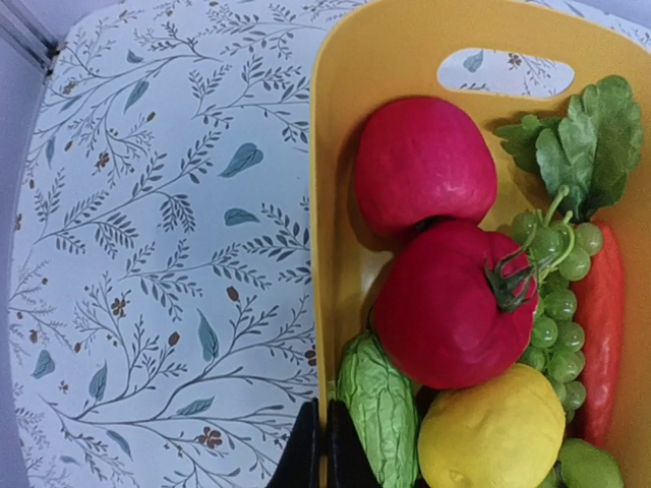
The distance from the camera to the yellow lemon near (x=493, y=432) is 11.7 cm.
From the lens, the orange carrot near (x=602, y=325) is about 15.5 cm away.
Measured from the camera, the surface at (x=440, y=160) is 13.8 cm away.
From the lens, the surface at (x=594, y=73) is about 13.1 cm away.
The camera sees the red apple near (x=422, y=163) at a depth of 14.0 cm.
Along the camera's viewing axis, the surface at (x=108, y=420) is 19.2 cm out.
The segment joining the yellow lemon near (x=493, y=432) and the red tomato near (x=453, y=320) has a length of 5.5 cm.
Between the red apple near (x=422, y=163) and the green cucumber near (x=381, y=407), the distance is 11.1 cm.
